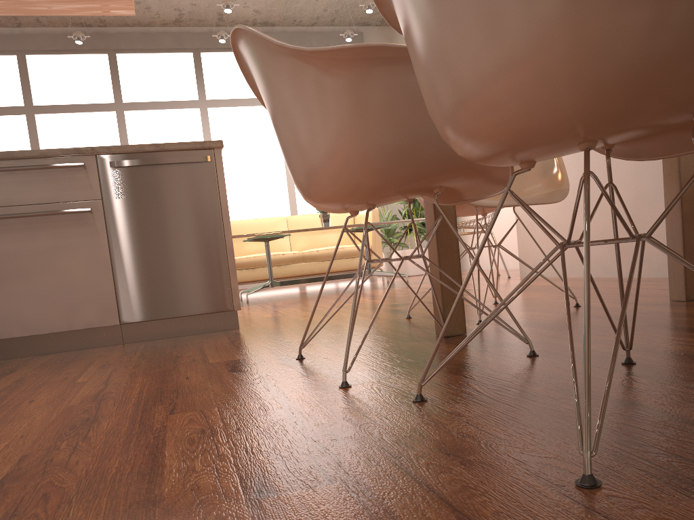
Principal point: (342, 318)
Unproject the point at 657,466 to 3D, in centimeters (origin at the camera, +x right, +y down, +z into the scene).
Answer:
(38, 18, 71)

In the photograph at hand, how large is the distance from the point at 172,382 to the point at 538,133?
1173mm

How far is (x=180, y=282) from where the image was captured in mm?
2804

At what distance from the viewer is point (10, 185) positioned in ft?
8.52

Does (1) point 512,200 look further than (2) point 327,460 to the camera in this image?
Yes

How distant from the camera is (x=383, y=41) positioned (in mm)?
8252

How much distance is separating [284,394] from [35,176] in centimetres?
194

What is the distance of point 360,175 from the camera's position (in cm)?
137

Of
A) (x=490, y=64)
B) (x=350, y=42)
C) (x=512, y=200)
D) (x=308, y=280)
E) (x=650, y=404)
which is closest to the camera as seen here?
(x=490, y=64)

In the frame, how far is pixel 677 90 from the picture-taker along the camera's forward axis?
2.45 ft

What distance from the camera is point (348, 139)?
134 cm

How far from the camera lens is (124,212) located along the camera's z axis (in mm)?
2723

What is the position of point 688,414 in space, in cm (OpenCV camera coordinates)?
(52, 14, 90)

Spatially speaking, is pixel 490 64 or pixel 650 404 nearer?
pixel 490 64

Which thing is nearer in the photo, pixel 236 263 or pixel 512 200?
pixel 512 200

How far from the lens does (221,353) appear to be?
2.10 meters

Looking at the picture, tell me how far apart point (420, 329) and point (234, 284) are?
42.8 inches

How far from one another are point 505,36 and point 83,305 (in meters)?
2.41

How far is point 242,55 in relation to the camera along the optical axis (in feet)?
4.97

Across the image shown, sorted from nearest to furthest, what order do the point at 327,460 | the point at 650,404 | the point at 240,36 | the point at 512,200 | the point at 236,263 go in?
the point at 327,460 < the point at 650,404 < the point at 240,36 < the point at 512,200 < the point at 236,263

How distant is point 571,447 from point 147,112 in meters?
7.75

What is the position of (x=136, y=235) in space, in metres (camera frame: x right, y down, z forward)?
(-0.94, -0.38, 2.74)

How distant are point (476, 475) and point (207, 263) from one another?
2286 millimetres
